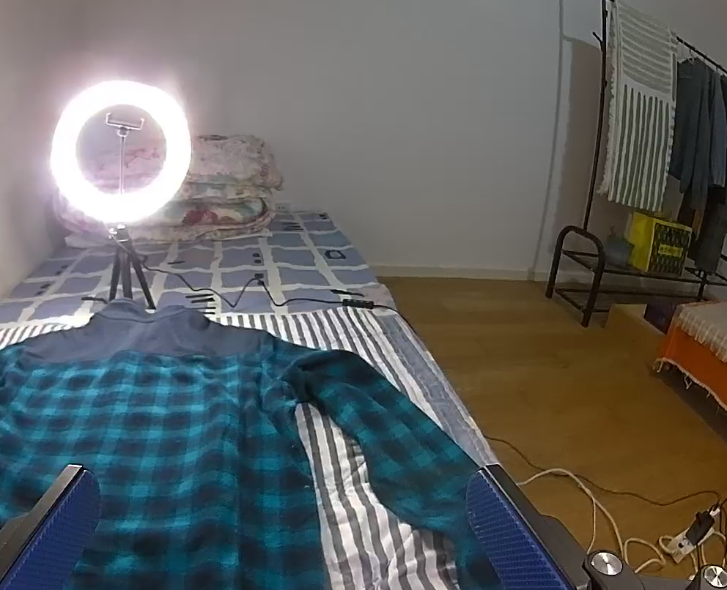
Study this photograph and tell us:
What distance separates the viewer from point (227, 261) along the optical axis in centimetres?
119.3

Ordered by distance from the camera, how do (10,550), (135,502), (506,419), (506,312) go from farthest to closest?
(506,312) > (506,419) > (135,502) > (10,550)

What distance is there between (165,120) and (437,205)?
1.561 m

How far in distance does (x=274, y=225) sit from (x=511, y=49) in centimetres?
148.4

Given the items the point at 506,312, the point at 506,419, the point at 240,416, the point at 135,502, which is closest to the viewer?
the point at 135,502

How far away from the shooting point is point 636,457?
1.015 m

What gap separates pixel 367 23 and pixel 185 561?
2.008 meters

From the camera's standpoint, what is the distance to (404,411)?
0.586 meters

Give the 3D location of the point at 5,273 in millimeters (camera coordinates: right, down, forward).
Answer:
(-984, -90, 966)

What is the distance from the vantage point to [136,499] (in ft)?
1.304

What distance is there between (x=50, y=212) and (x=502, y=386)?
5.194 feet

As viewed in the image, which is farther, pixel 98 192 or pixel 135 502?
pixel 98 192

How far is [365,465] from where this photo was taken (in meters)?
0.503

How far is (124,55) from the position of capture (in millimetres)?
1492

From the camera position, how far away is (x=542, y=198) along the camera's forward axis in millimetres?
2218

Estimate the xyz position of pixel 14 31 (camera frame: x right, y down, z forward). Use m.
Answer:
(-0.963, -0.839, 0.859)

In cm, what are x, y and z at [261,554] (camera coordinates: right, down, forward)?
(-8.9, 24.6, 36.8)

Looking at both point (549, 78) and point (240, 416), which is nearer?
point (240, 416)

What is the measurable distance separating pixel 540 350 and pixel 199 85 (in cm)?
168.6

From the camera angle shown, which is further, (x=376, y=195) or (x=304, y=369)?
(x=376, y=195)

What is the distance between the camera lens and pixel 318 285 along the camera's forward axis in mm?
1081

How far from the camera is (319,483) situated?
0.472m

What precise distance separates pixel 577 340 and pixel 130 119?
1686 mm
